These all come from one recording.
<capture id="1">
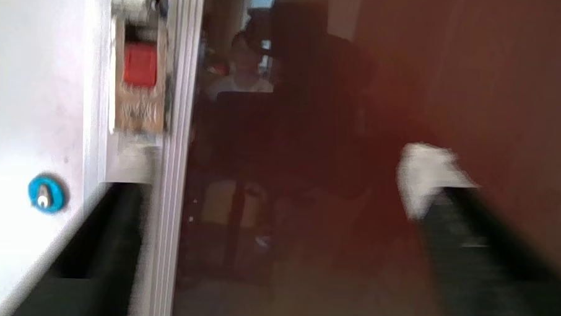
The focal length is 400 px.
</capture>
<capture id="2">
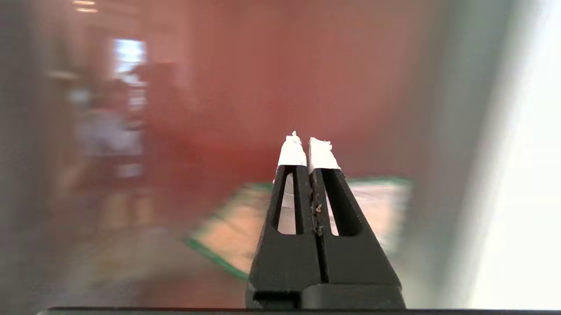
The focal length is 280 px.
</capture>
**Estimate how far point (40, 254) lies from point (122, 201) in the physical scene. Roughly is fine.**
about 81 millimetres

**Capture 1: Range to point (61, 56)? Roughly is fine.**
about 411 millimetres

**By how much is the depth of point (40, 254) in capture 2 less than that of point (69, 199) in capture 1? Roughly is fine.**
231 millimetres

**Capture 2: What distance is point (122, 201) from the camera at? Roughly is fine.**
about 225 millimetres

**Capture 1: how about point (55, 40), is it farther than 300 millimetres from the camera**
yes

